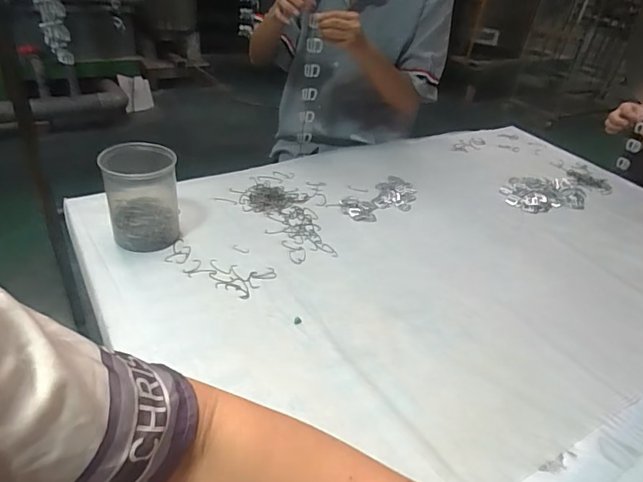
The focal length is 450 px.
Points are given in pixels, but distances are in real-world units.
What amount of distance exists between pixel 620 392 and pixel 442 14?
83.1 cm

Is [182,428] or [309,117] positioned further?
[309,117]

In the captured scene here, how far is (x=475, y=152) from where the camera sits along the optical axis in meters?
1.176

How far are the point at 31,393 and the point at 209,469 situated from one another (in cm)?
12.6

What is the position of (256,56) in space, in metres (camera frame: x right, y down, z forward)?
(-0.175, -0.494, 1.210)

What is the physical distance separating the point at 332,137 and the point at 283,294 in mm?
677

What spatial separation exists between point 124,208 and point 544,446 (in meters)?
0.654

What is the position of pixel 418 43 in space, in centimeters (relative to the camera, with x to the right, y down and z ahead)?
(22.2, -45.2, 102.9)

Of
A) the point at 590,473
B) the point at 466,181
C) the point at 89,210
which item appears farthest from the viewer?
the point at 466,181

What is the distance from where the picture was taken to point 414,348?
588 millimetres

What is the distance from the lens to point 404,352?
58.1cm

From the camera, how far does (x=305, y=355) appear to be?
563 mm

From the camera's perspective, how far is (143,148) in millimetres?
689

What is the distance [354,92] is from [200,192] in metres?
0.506

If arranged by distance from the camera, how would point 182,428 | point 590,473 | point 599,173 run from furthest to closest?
point 599,173 > point 590,473 > point 182,428

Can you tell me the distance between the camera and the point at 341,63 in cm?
109.6

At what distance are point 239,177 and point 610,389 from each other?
2.325ft

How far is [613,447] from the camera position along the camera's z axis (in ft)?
1.654

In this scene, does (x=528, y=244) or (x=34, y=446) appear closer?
(x=34, y=446)

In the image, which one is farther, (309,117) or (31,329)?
(309,117)

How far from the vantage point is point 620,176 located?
3.773 feet

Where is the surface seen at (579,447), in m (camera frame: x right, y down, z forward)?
(0.287, 0.230, 0.497)

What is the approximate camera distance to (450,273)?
2.409ft
